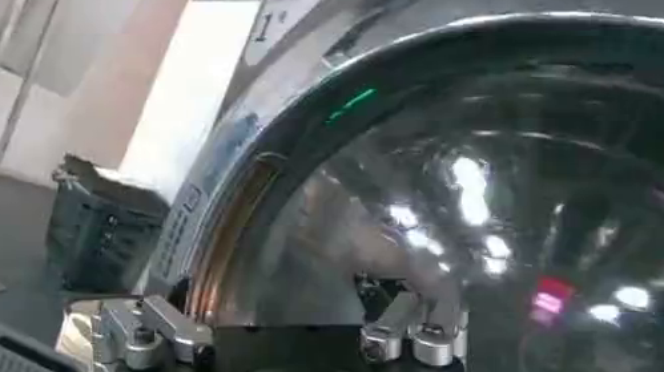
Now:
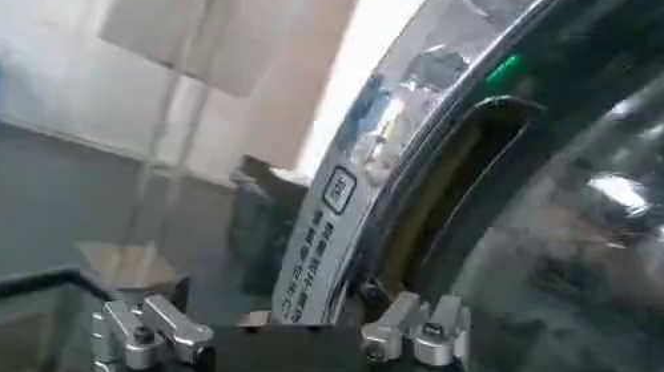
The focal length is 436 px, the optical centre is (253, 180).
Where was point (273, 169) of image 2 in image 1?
[96, 168]
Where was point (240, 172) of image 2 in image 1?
[62, 170]
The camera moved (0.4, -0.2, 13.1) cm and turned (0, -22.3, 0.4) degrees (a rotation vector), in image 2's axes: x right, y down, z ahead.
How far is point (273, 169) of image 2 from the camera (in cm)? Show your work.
Same point in image 1: (96, 168)
Lens distortion: small
Corrected for the turn = (96, 168) rotated by (0, 22.3, -0.4) degrees = (272, 169)
Disparity in x = 272 − 273 = -1 px, too small to triangulate
Depth ≈ 178.7 cm
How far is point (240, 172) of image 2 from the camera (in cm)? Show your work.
Same point in image 1: (62, 170)
Lens distortion: small
Corrected for the turn = (62, 170) rotated by (0, 22.3, -0.4) degrees = (243, 171)
Disparity in x = 243 − 240 = 3 px, too small to triangulate
Depth ≈ 175.0 cm
